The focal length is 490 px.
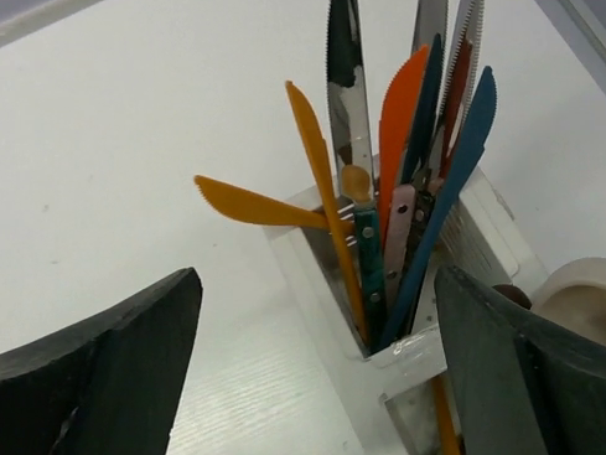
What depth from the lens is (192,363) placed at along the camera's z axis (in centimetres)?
36.0

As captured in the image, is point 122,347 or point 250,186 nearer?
point 122,347

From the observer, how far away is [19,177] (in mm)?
439

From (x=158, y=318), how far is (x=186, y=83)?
1.181 ft

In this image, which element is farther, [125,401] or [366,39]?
[366,39]

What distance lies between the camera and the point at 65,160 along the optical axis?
436mm

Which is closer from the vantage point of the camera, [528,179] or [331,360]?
[331,360]

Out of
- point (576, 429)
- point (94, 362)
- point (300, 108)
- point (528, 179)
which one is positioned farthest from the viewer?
point (528, 179)

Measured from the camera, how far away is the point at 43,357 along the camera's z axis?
0.084m

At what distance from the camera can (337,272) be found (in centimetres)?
26.7

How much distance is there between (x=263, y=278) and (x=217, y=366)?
0.230 ft

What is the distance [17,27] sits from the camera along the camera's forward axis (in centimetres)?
50.6

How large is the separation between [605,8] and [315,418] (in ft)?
1.358

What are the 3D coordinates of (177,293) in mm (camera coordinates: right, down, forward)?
(-32, 17, 128)

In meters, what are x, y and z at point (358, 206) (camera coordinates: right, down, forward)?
(0.028, -0.010, 0.240)

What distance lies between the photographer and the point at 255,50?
1.420ft

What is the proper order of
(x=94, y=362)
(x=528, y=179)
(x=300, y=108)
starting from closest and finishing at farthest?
1. (x=94, y=362)
2. (x=300, y=108)
3. (x=528, y=179)

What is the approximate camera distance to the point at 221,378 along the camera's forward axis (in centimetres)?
35.3

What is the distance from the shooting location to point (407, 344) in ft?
0.694

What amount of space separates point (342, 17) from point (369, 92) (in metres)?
0.220

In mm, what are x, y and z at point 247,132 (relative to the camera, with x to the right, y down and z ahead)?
(-46, -80, 409)

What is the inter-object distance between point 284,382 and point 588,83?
0.323 meters

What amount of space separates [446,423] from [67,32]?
1.568 feet
